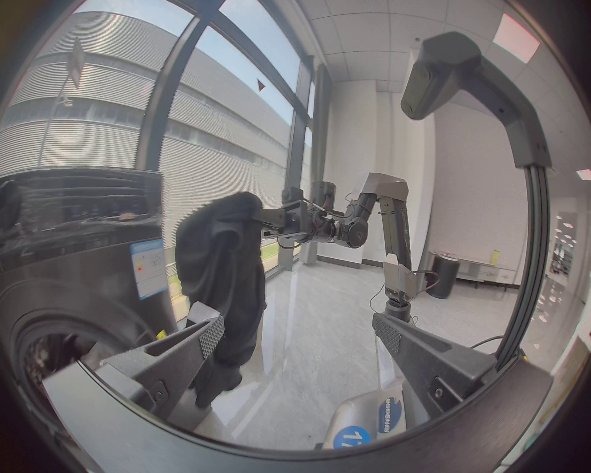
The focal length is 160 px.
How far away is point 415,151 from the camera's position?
144.1 centimetres

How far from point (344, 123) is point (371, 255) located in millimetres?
2073

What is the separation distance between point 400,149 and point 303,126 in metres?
1.49

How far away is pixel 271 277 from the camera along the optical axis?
1.72 meters

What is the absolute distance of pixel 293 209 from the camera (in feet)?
0.77

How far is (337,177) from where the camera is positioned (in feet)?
7.10

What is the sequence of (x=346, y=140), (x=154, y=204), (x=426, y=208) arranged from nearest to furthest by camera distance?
(x=154, y=204)
(x=426, y=208)
(x=346, y=140)

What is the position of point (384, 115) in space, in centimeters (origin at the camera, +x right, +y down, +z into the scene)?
(138.7, -187.7, 190.2)

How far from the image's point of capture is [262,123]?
3.909ft

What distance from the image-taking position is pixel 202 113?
69.3 cm

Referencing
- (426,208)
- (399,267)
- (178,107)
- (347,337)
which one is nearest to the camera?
(399,267)

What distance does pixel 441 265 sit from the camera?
1535mm

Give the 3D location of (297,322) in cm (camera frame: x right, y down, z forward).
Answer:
(2.0, 61.1, 105.8)

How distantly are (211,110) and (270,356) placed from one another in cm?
146.2

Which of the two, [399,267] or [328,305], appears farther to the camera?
[328,305]

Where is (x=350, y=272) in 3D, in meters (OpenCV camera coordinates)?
(0.751, 0.496, 2.078)

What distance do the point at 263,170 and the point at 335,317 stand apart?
1.35 metres

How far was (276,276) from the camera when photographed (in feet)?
5.84

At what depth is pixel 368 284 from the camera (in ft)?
5.82

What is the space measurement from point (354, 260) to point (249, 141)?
2060mm

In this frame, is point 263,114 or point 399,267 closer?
point 399,267

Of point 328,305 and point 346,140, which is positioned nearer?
point 328,305

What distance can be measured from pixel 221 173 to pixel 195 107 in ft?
1.42
